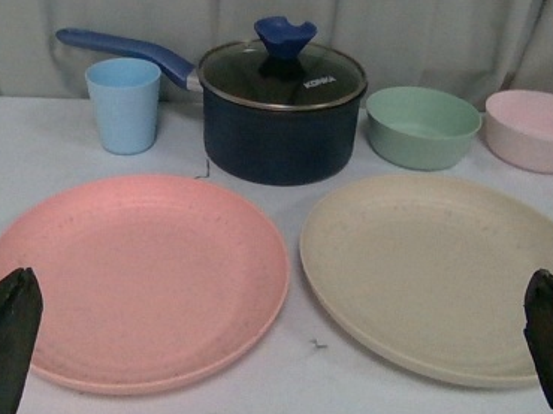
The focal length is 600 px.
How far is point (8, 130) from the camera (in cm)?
66.6
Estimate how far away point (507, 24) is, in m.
0.650
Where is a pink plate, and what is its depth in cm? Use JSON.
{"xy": [162, 271], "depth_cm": 46.9}
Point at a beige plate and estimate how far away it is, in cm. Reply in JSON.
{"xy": [420, 263], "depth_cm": 48.0}
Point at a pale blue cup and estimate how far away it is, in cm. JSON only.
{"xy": [121, 84], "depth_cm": 63.5}
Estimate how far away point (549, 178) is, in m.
0.604
